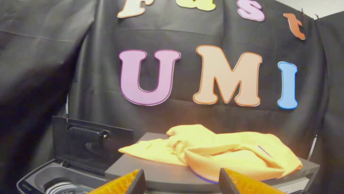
Please compute the straight-line distance between the yellow clothes at (x=218, y=151) and point (x=137, y=98). Answer: 58.7 cm
How far is the yellow clothes at (x=218, y=151) from where the picture was taken? Answer: 19.8 cm
the camera and point (x=84, y=157) less than 100 cm apart? Write 1 for yes and 0 for no. Answer: 1
Camera-to-point (x=137, y=98) range? Answer: 73.2 cm
How far away from the viewer does point (x=61, y=121) sit? Answer: 47.4 cm
camera to point (x=116, y=122) distance pls Answer: 72.2 cm
